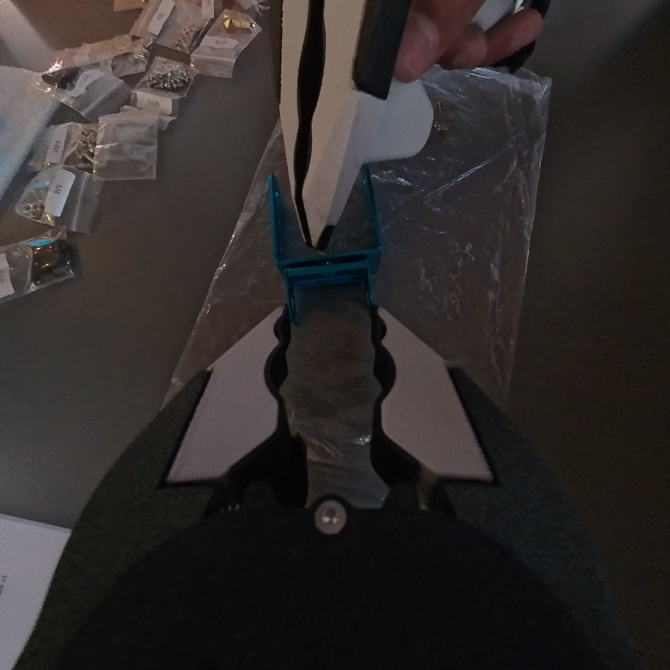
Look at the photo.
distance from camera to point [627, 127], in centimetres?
18 centimeters.
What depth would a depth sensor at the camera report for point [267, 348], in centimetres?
10 centimeters.
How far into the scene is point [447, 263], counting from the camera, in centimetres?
16 centimeters.
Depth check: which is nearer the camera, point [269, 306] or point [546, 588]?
Point [546, 588].
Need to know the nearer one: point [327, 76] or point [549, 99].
Point [327, 76].
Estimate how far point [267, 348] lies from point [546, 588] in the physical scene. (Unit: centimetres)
9 centimeters.
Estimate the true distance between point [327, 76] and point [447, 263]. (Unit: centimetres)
11 centimeters.
